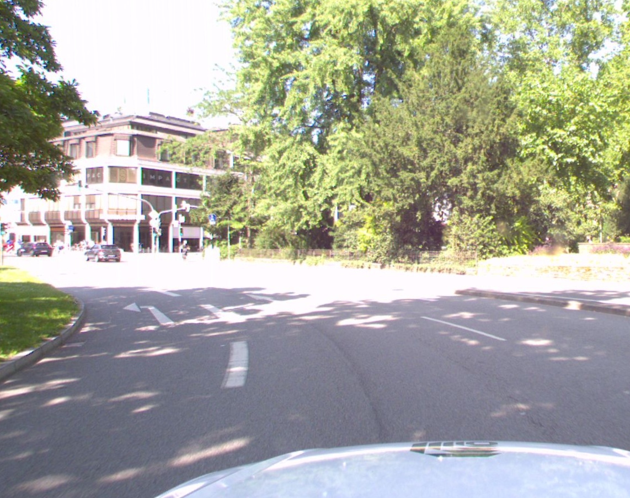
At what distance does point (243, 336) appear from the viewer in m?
9.46

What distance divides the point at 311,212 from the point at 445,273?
12.2 meters

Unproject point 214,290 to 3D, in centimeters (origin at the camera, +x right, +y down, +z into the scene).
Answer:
(-303, 133, 1902)

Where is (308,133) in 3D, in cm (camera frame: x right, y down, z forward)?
(-9, -705, 3409)

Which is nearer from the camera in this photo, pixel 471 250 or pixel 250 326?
pixel 250 326

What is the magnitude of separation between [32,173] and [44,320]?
9.29ft

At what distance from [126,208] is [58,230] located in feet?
58.2

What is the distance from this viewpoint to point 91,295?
63.3 ft

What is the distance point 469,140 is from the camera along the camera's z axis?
2166 cm

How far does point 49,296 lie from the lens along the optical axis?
16.8 m

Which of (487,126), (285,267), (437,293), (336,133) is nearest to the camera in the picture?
(437,293)

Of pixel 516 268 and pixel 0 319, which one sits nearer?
pixel 0 319

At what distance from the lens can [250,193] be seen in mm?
43897

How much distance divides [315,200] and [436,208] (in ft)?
27.7

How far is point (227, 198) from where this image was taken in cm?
4790

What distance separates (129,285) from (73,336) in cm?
1191

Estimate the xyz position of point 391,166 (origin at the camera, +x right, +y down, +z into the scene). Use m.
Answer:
(3.46, -3.55, 23.18)

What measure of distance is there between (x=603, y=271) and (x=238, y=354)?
13.2 meters

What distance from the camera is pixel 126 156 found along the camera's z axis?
72.4 meters

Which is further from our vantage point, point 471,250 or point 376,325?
point 471,250

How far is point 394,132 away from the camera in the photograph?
24.1 m

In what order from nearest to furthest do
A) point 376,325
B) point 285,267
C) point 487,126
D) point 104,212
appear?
1. point 376,325
2. point 487,126
3. point 285,267
4. point 104,212

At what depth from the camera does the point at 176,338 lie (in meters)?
9.80
